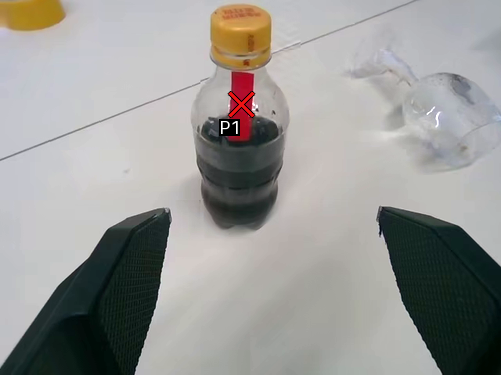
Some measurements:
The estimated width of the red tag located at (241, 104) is 12 millimeters.
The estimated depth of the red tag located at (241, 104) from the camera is 156 millimeters.
